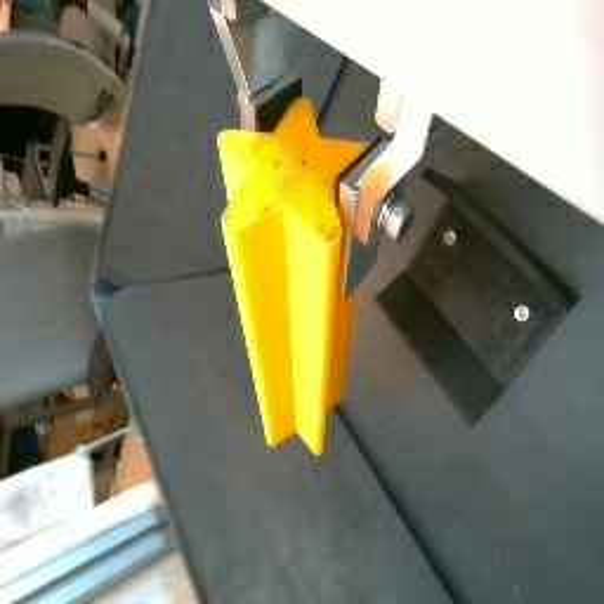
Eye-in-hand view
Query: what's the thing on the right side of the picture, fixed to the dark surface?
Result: it's a black angled bracket with two screws in it.
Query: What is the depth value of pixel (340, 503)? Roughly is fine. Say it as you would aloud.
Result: Thirty-nine centimetres.
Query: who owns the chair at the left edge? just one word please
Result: unknown
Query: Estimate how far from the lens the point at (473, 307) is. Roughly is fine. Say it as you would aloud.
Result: Thirty-two centimetres.
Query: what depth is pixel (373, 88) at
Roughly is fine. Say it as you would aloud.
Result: Thirty-eight centimetres.
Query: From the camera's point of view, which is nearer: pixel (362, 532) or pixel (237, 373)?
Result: Pixel (362, 532).
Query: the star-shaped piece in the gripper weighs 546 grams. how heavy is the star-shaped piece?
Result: it weighs 546 grams.
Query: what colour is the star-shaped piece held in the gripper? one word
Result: yellow
